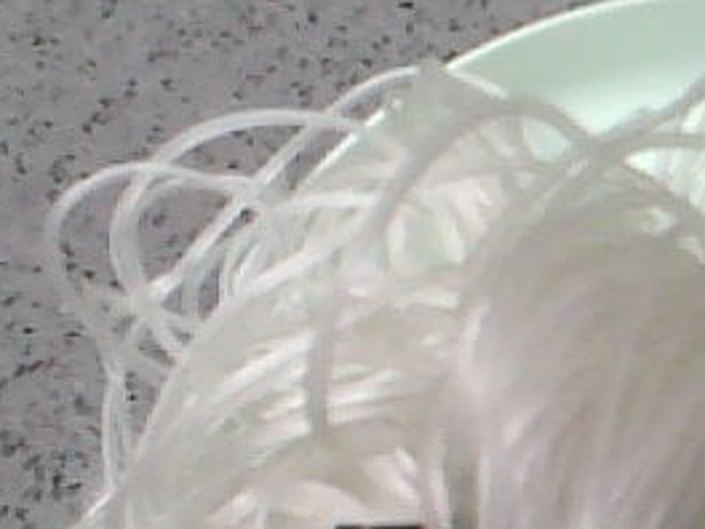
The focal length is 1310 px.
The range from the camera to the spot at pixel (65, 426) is 25cm.
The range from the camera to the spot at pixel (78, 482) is 24cm.
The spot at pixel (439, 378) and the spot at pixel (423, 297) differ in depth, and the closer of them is the spot at pixel (439, 378).
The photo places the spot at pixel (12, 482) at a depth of 25cm.
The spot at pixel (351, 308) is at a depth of 16cm.
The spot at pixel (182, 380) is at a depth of 18cm.
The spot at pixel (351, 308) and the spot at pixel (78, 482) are 11cm apart.
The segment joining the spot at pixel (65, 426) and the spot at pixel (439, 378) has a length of 13cm.
